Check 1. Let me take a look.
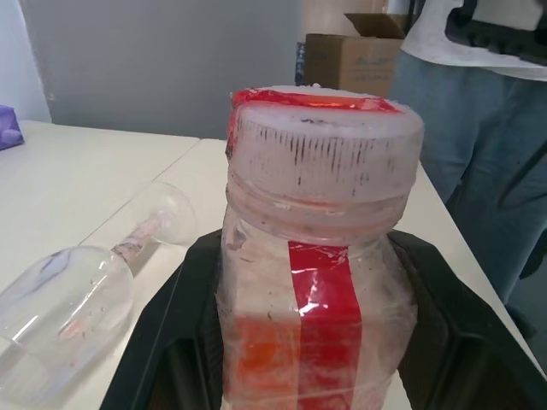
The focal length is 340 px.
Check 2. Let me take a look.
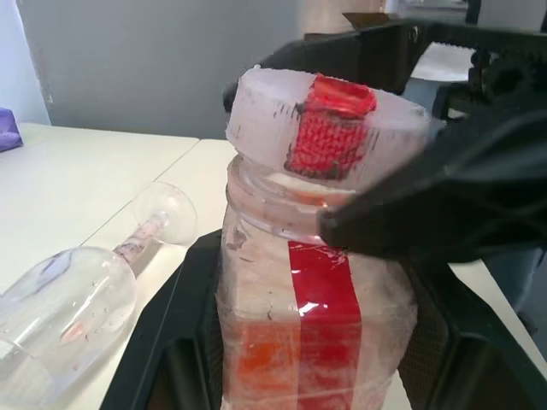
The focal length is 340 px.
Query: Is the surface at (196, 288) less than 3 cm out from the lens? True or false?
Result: False
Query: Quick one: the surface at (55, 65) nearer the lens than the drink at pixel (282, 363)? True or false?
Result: False
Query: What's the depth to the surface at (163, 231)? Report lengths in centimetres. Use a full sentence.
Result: From the viewpoint of this photo, the surface at (163, 231) is 34.5 cm away.
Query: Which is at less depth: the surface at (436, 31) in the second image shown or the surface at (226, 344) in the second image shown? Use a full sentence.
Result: In the comparison between the surface at (436, 31) in the second image shown and the surface at (226, 344) in the second image shown, the closer to the camera is the surface at (226, 344) in the second image shown.
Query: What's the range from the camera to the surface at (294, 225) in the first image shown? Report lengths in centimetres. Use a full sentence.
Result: Along the camera's viewing axis, the surface at (294, 225) in the first image shown is 6.2 cm out.
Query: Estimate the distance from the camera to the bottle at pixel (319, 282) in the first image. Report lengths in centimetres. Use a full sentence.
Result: The distance between the lens and the bottle at pixel (319, 282) in the first image is 6.4 cm.
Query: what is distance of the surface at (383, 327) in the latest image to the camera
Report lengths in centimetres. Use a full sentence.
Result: The estimated depth of the surface at (383, 327) in the latest image from the camera is 6.4 cm.
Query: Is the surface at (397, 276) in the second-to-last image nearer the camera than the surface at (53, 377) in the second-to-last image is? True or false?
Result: True
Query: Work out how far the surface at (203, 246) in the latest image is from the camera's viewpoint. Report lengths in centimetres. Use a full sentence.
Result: Measured from the camera, the surface at (203, 246) in the latest image is 7.6 cm away.
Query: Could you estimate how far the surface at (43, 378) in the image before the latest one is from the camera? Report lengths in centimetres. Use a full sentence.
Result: The estimated depth of the surface at (43, 378) in the image before the latest one from the camera is 20.8 cm.
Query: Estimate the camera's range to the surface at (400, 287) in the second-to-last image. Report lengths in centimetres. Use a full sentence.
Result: From the look of it, the surface at (400, 287) in the second-to-last image is 6.9 cm from the camera.
